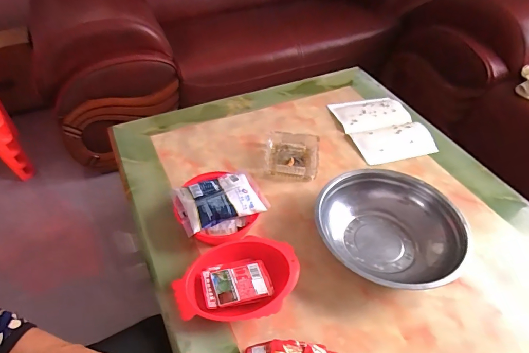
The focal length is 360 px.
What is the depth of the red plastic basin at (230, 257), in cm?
62.2
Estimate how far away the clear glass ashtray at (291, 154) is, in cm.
84.6
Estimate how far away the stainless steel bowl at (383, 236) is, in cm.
66.4
